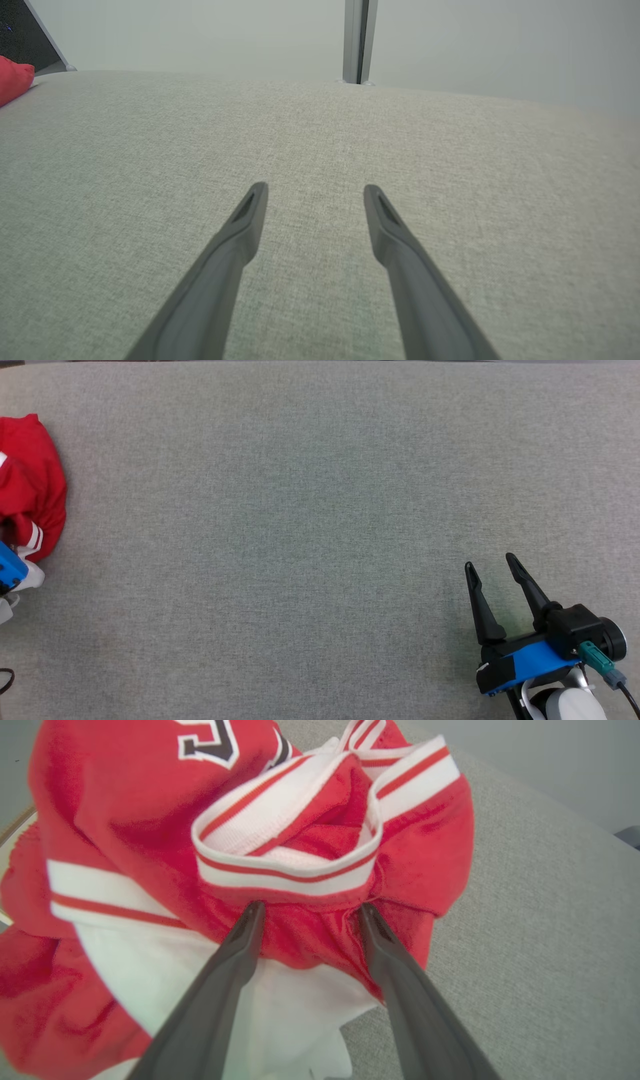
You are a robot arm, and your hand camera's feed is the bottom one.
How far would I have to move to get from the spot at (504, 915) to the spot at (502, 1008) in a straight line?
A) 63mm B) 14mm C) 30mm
A
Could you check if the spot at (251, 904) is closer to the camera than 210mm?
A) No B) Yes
B
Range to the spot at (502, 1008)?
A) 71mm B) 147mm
B
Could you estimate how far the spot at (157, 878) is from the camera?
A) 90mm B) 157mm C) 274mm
A
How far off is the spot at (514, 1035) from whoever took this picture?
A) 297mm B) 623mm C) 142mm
C
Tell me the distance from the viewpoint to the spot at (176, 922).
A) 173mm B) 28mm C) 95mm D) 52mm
C
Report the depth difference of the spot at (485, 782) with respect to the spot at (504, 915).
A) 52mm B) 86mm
A
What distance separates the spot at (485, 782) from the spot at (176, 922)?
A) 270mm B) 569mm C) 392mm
A
